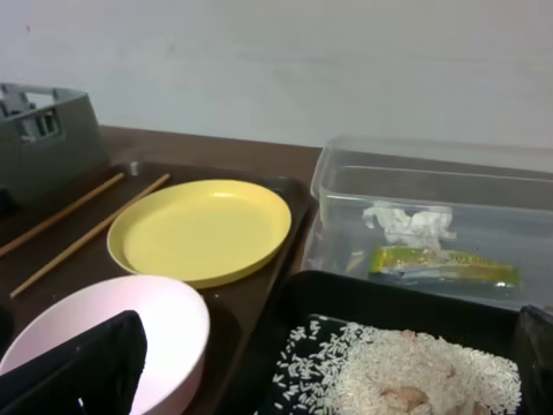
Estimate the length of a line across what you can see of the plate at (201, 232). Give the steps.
Actual size ~ 17.9 cm
Edge pixels: (108, 234), (287, 234)
Apparent size = 287 - 108 = 179 px
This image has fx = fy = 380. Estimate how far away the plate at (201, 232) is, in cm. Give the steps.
Distance = focal length * actual size / apparent size = 380 * 17.9 / 179 = 38.0 cm
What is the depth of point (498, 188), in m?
0.394
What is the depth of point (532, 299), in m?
0.332
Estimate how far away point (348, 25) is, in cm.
51.7
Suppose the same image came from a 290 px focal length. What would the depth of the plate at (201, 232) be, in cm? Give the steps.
Distance = focal length * actual size / apparent size = 290 * 17.9 / 179 = 29.0 cm
